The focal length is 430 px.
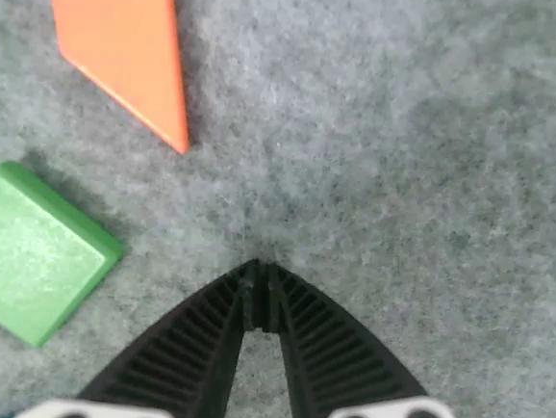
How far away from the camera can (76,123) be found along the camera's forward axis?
11.2 centimetres

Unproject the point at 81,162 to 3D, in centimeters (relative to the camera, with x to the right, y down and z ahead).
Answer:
(-5.1, -1.2, 11.5)

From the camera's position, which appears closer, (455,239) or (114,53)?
(114,53)

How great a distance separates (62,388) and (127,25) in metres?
0.103

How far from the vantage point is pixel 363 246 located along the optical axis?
4.79 inches

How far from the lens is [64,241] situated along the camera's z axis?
110 mm

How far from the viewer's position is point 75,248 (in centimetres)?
11.0

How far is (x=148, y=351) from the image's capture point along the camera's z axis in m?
0.091

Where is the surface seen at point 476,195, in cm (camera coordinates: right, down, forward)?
(5.5, -0.4, 11.9)

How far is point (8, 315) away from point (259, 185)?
72 mm

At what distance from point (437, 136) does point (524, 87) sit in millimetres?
26

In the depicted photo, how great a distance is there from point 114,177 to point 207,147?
0.025m

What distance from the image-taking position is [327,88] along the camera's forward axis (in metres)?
0.112

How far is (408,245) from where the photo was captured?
0.400 ft

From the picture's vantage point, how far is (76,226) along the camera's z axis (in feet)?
0.363

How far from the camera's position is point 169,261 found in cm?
12.1

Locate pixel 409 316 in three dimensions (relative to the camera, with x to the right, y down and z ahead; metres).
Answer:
(0.039, 0.032, 0.128)

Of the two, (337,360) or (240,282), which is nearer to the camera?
(337,360)

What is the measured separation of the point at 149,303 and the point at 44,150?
0.161ft

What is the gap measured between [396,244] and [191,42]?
0.250 ft
